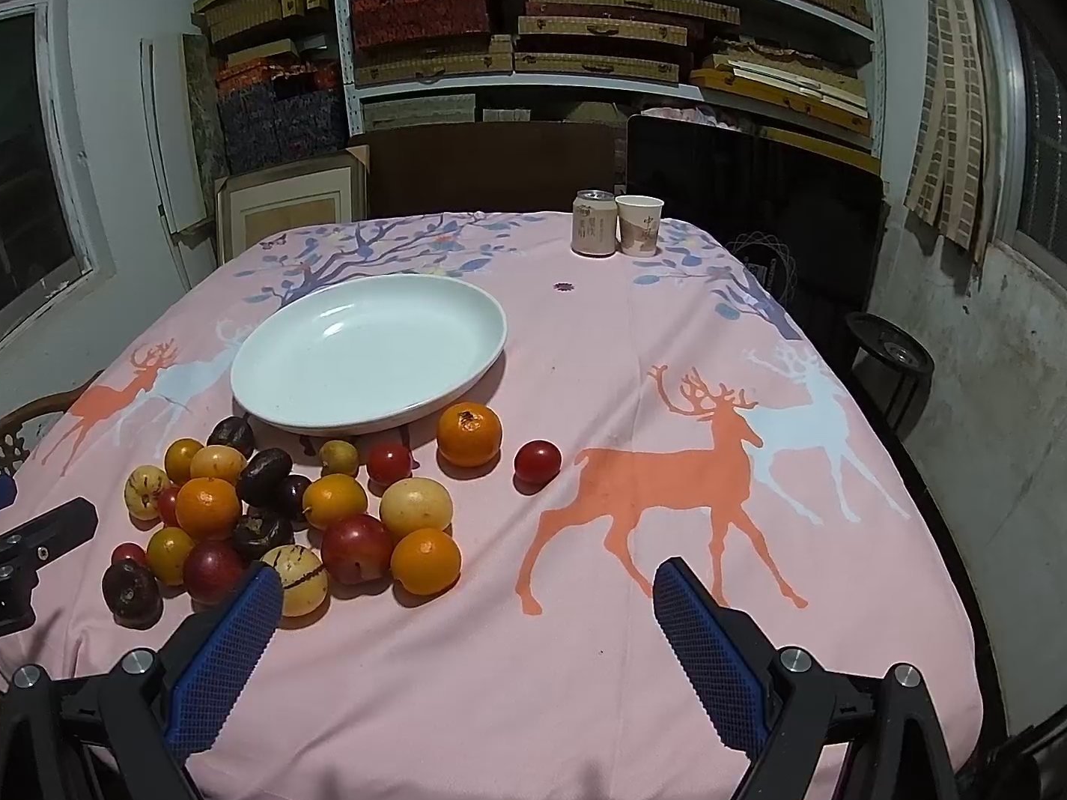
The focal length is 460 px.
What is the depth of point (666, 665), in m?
0.197
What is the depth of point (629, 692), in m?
0.188
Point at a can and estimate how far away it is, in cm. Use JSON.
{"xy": [594, 222], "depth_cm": 58.5}
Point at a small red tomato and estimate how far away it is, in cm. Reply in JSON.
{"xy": [537, 461], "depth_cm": 29.2}
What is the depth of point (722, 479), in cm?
29.1
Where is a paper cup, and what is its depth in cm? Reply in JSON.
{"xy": [638, 225], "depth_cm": 58.3}
